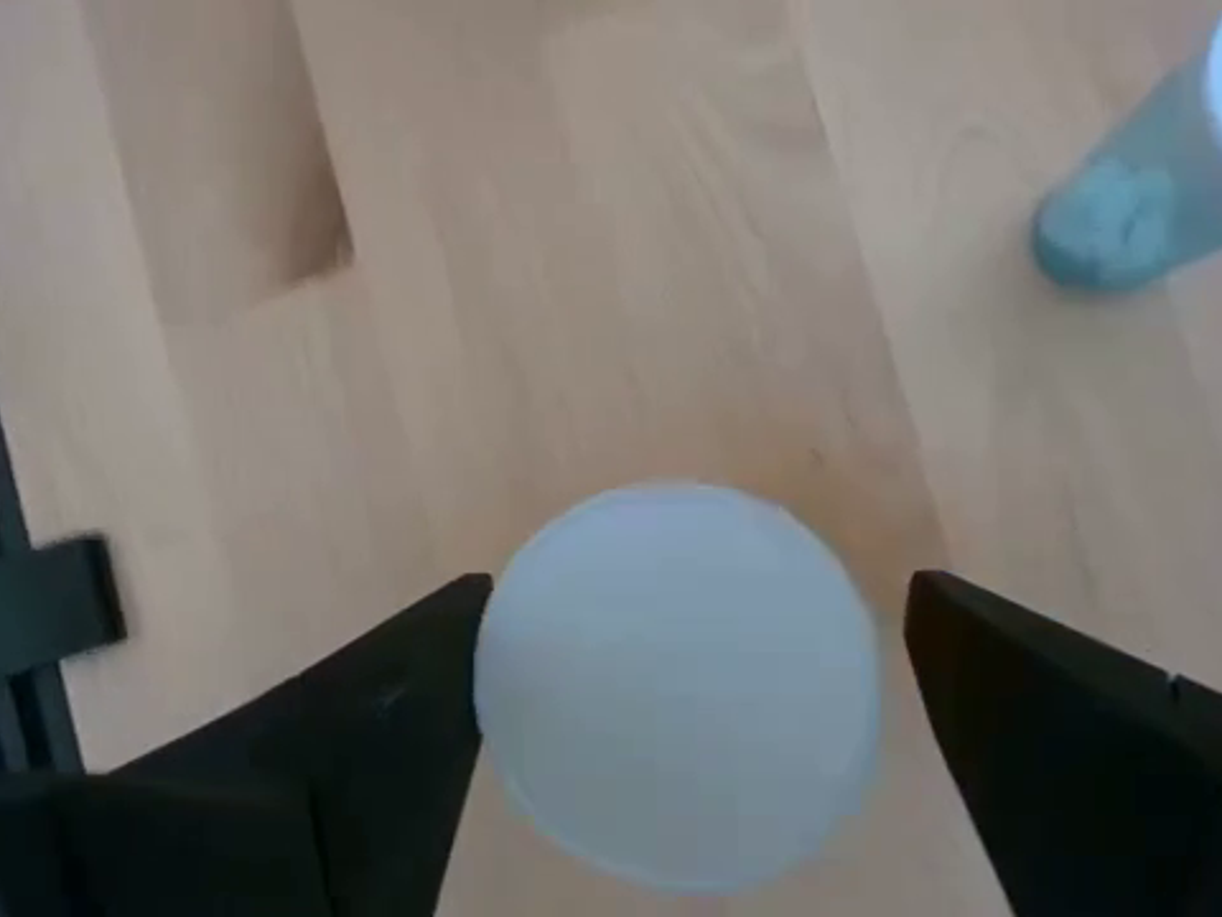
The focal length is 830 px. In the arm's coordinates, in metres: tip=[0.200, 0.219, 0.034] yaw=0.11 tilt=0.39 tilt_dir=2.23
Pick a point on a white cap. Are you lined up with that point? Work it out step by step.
White cap: pixel (675, 686)
Going straight down, the gripper lands at: (700, 604)
Error right in the picture ≈ -0.001 m
Error up in the picture ≈ -0.005 m
Picture right, in the arm's axes = (cos(yaw), sin(yaw)) = (cos(0.11), sin(0.11)) = (0.994, 0.110)
Picture up, in the arm's axes = (-sin(yaw), cos(yaw)) = (-0.110, 0.994)
Move = error right * picture right + error up * picture up = -0.001 * (0.994, 0.110) + (-0.005) * (-0.110, 0.994) = (0.000, -0.005) m
Target = tip + move = (0.200, 0.219) + (0.000, -0.005) = (0.200, 0.214) m
Distance to move = sqrt(0.000^2 + (-0.005)^2) = 0.005 m
Lined up (within 0.02 m)? 0.005 < 0.02, so yes
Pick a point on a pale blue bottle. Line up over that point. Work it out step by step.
Pale blue bottle: pixel (1167, 189)
Going straight down, the gripper lands at: (700, 604)
Error right in the picture ≈ 0.058 m
Error up in the picture ≈ 0.054 m
Picture right, in the arm's axes = (cos(yaw), sin(yaw)) = (cos(0.11), sin(0.11)) = (0.994, 0.110)
Picture up, in the arm's axes = (-sin(yaw), cos(yaw)) = (-0.110, 0.994)
Move = error right * picture right + error up * picture up = 0.058 * (0.994, 0.110) + 0.054 * (-0.110, 0.994) = (0.052, 0.060) m
Target = tip + move = (0.200, 0.219) + (0.052, 0.060) = (0.252, 0.279) m
Distance to move = sqrt(0.052^2 + 0.060^2) = 0.079 m
Already lined up (within 0.02 m)? 0.079 >= 0.02, so no
